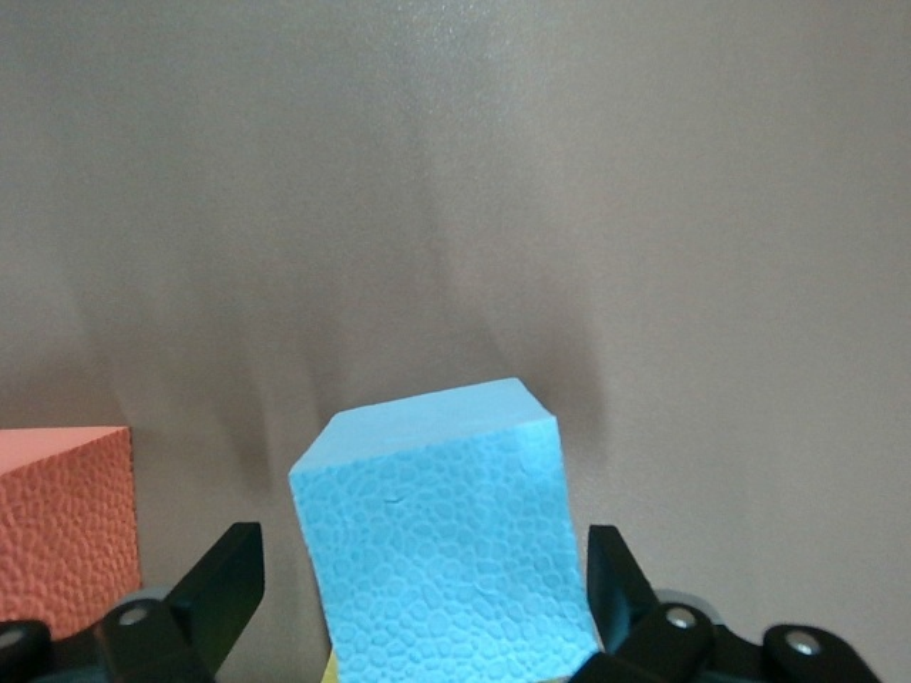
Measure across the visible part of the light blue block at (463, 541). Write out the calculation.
Real size: about 5.4 cm
Endpoints: (315, 569), (570, 521)
Size in the image = sqrt((570 - 315)^2 + (569 - 521)^2) = 259 px
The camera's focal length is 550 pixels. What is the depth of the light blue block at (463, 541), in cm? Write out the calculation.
Depth = focal length * real size / size in the image = 550 * 5.4 / 259 = 11.5 cm
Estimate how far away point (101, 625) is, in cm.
10.1
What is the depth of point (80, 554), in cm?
15.4
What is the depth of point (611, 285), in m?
0.177
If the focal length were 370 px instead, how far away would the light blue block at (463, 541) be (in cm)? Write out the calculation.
Depth = focal length * real size / size in the image = 370 * 5.4 / 259 = 7.7 cm
